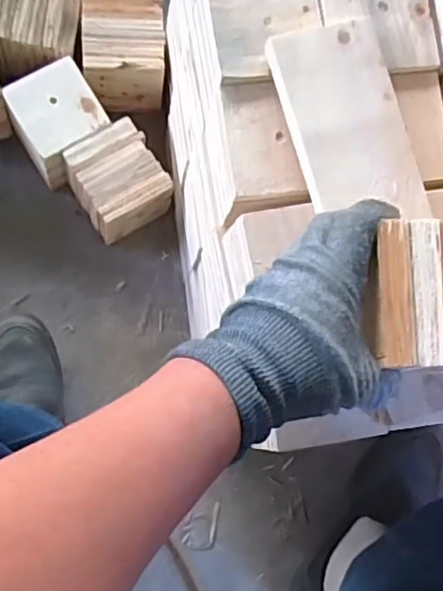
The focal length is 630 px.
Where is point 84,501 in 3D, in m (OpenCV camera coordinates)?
(-0.056, 0.084, 0.244)

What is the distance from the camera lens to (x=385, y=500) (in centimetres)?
72.9

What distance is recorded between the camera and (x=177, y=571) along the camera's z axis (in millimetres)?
713

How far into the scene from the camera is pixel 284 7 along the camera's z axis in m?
0.535

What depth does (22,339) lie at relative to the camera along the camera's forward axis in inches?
26.93

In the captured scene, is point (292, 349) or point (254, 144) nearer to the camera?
point (292, 349)

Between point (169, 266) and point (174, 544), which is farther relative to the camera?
point (169, 266)

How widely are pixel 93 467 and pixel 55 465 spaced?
0.052ft

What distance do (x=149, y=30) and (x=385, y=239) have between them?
19.39 inches

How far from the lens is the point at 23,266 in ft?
2.524

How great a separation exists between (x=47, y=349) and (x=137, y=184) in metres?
0.211

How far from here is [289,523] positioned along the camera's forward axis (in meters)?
0.747

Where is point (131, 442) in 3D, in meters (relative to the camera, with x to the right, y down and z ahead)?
(-0.042, 0.068, 0.281)

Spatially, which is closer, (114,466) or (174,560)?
(114,466)

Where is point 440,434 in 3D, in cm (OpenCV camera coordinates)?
(28.5, 18.3, 81.3)

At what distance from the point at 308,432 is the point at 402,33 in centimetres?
33.4

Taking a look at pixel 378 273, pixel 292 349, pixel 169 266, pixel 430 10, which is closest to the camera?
pixel 292 349

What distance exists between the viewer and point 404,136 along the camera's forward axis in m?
0.512

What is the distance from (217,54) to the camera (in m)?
0.512

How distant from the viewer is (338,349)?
0.361m

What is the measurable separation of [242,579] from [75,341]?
0.352m

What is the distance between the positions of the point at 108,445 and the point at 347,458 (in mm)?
561

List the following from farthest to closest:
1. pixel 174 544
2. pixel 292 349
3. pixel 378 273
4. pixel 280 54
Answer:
pixel 174 544, pixel 280 54, pixel 378 273, pixel 292 349
